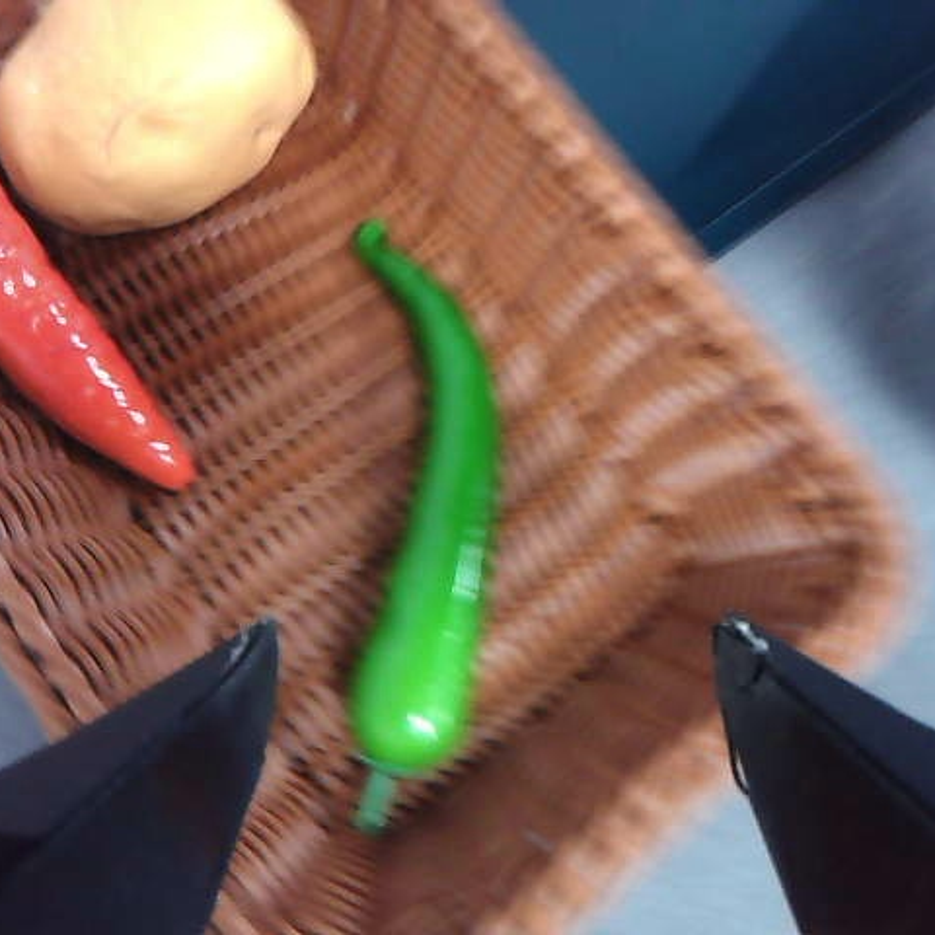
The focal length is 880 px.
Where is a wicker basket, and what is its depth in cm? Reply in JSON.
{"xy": [641, 489], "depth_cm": 27.5}
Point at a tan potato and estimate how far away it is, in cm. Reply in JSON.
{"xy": [145, 100], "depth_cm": 23.6}
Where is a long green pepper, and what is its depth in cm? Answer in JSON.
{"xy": [437, 540], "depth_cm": 24.1}
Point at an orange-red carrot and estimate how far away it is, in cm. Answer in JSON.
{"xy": [8, 273], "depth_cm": 23.2}
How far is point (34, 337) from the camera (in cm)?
23.6
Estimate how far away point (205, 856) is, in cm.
10.3
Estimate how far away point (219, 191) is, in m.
0.27
